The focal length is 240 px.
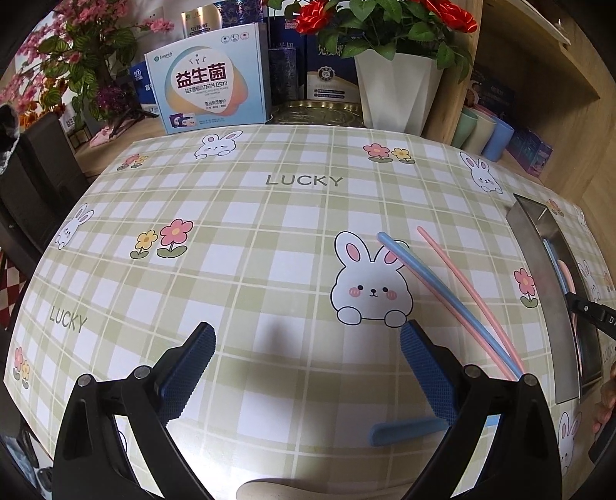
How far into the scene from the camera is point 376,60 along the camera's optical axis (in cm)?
26.4

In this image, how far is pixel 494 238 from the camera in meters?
0.229

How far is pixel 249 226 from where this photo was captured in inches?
9.16

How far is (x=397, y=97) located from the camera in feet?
1.028

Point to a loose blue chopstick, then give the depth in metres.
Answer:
(444,290), 0.188 metres

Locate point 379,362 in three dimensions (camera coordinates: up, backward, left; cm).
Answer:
(-7.8, -15.6, -5.4)

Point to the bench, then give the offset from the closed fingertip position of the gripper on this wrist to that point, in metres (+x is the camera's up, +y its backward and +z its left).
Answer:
[269, 250], offset (0.040, -0.085, 0.033)

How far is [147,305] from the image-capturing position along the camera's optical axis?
17.8cm

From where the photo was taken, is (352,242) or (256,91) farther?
(256,91)

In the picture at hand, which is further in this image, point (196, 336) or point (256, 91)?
point (256, 91)

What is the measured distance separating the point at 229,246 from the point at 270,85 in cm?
47.8

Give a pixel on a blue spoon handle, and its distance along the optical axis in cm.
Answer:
(404, 430), 11.9 cm

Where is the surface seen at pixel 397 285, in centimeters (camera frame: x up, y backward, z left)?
(-2.5, -19.4, -7.9)

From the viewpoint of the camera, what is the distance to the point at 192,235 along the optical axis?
0.742ft

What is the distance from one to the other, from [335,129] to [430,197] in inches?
8.23

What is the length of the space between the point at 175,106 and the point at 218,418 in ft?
1.930

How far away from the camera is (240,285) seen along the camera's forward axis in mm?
193

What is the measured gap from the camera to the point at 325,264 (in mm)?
206

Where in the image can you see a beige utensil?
(277, 489)

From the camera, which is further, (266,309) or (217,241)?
(217,241)

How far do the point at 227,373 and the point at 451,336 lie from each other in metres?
0.180
